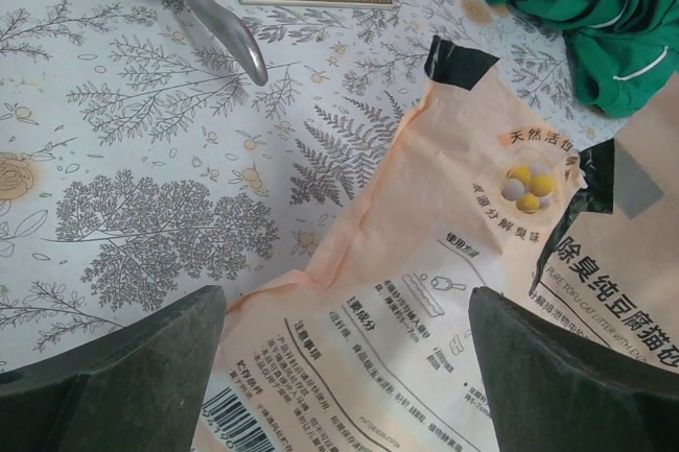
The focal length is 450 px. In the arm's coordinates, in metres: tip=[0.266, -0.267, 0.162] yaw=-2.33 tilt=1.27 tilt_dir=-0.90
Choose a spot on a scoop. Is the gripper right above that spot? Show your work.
Scoop: at (220, 21)
Spot straight below the gripper: (288, 328)
Offset right in the picture ≈ -0.048 m
Offset up in the picture ≈ 0.201 m
Picture right, in the arm's axes = (cos(yaw), sin(yaw)) = (cos(-2.33), sin(-2.33)) = (-0.688, -0.725)
Picture up, in the arm's axes = (-sin(yaw), cos(yaw)) = (0.725, -0.688)
Move = offset right × picture right + offset up × picture up = -0.048 × (-0.688, -0.725) + 0.201 × (0.725, -0.688) = (0.179, -0.103) m
New position = tip + move = (0.266, -0.267) + (0.179, -0.103) = (0.445, -0.370) m
Distance to move = √(0.179² + (-0.103)²) = 0.207 m
Lined up (within 0.02 m)? 0.207 ≥ 0.02, so no
